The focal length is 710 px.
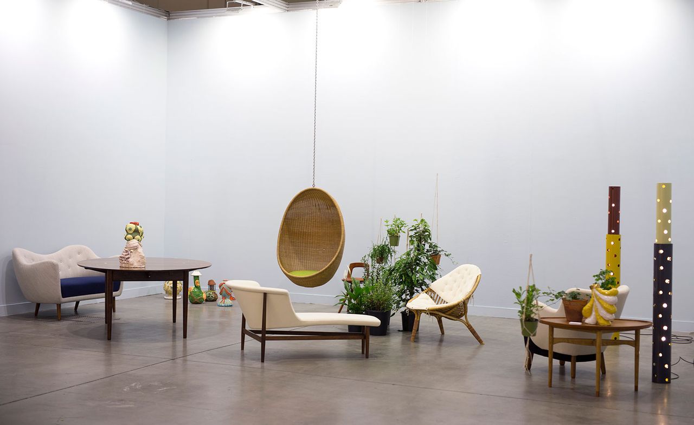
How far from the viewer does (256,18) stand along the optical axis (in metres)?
10.6

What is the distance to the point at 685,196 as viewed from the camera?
8.26 m

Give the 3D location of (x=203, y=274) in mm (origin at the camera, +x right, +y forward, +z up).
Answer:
(-2213, 10867, -950)

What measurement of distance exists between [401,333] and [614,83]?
13.2 feet

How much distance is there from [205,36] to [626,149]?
637cm

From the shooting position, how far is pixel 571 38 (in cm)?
885

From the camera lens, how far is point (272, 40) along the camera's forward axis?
1050 centimetres

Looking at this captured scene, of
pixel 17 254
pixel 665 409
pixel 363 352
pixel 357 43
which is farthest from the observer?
pixel 357 43

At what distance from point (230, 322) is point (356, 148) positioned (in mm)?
3112

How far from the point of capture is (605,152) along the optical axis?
865 cm

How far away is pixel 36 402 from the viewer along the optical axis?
4.82m

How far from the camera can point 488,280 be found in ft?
30.1

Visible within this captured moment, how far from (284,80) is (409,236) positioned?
3400 mm

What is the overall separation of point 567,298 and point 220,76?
6.98 m

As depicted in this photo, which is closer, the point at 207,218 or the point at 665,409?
the point at 665,409

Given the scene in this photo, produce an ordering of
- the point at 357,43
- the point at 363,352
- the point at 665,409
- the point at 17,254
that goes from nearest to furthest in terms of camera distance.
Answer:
the point at 665,409, the point at 363,352, the point at 17,254, the point at 357,43

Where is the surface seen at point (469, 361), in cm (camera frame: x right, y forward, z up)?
(112, 646, -137)

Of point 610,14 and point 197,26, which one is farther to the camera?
point 197,26

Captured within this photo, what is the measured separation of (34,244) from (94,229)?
103 cm

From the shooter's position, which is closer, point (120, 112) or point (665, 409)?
point (665, 409)

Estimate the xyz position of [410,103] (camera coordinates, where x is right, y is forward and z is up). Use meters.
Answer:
(0.87, 9.63, 1.49)

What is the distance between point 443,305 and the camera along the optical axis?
7305 millimetres

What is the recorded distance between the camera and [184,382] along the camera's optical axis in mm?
5461
